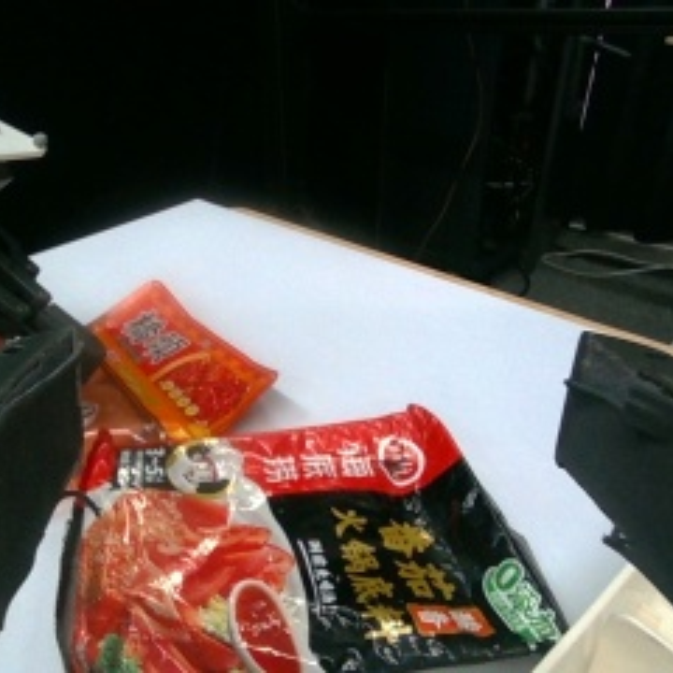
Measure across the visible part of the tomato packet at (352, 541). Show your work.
Physical span ≈ 19.7 cm
Edges: (65, 552), (511, 535)
Span in the image = √((511 − 65)² + (552 − 535)²) = 446 px
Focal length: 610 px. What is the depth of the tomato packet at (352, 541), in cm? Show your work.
Distance from the camera = focal length × physical span ÷ span in the image = 610 × 19.7 ÷ 446 = 26.9 cm
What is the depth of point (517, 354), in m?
0.437
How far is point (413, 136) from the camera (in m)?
1.480
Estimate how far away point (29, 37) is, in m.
1.182
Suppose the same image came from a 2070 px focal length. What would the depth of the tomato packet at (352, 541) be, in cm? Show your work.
Distance from the camera = focal length × physical span ÷ span in the image = 2070 × 19.7 ÷ 446 = 91.4 cm
